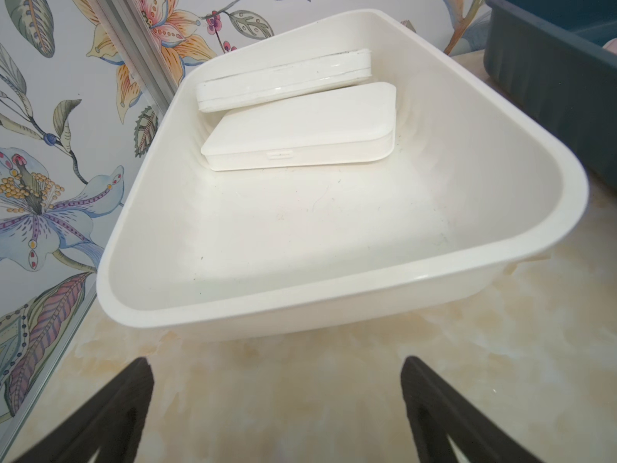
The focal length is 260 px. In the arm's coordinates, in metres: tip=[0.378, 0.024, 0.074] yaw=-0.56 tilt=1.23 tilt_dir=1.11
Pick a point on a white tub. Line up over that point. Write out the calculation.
White tub: at (269, 251)
Where the gripper would land: (308, 409)
Gap right in the picture ~ -0.023 m
Gap up in the picture ~ 0.101 m
Picture right, in the arm's axes = (cos(yaw), sin(yaw)) = (cos(-0.56), sin(-0.56)) = (0.847, -0.531)
Picture up, in the arm's axes = (-sin(yaw), cos(yaw)) = (0.531, 0.847)
Move = gap right * picture right + gap up * picture up = -0.023 * (0.847, -0.531) + 0.101 * (0.531, 0.847) = (0.034, 0.098) m
Goal = tip + move = (0.378, 0.024) + (0.034, 0.098) = (0.412, 0.122) m
Length of the move = sqrt(0.034**2 + 0.098**2) = 0.104 m
Lined up already (within 0.02 m)? 0.104 >= 0.02, so no
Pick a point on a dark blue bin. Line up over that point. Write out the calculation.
Dark blue bin: at (583, 90)
Where the gripper would land: (308, 409)
Gap right in the picture ~ 0.195 m
Gap up in the picture ~ 0.141 m
Picture right, in the arm's axes = (cos(yaw), sin(yaw)) = (cos(-0.56), sin(-0.56)) = (0.847, -0.531)
Picture up, in the arm's axes = (-sin(yaw), cos(yaw)) = (0.531, 0.847)
Move = gap right * picture right + gap up * picture up = 0.195 * (0.847, -0.531) + 0.141 * (0.531, 0.847) = (0.240, 0.016) m
Goal = tip + move = (0.378, 0.024) + (0.240, 0.016) = (0.618, 0.040) m
Length of the move = sqrt(0.240**2 + 0.016**2) = 0.241 m
Lined up already (within 0.02 m)? 0.241 >= 0.02, so no
